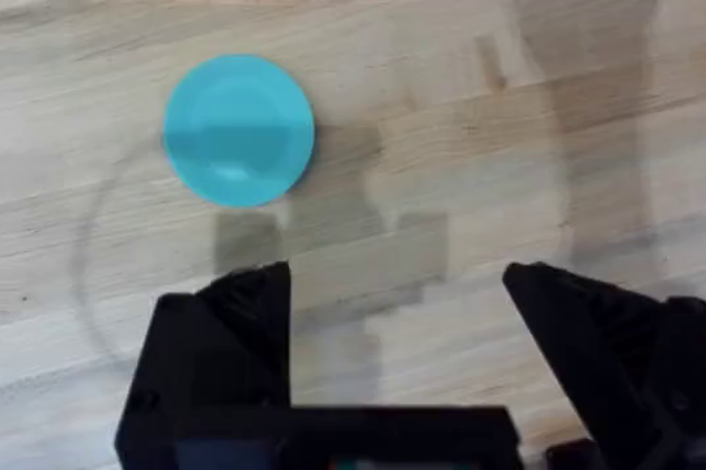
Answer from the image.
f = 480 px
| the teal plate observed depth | 0.371 metres |
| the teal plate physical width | 0.117 metres |
